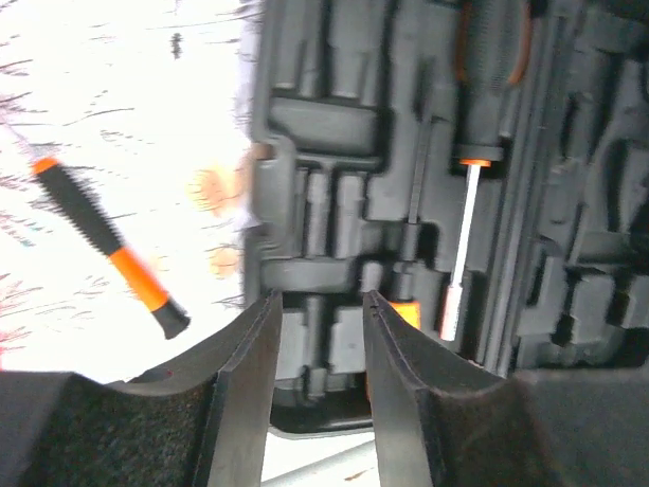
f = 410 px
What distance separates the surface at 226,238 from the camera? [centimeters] 20.6 cm
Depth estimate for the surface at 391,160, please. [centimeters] 19.7 cm
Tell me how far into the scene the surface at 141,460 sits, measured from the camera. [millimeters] 47 mm
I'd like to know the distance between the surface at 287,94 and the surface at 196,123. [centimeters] 4.5 cm
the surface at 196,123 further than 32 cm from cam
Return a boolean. False
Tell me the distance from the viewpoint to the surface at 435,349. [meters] 0.091 m
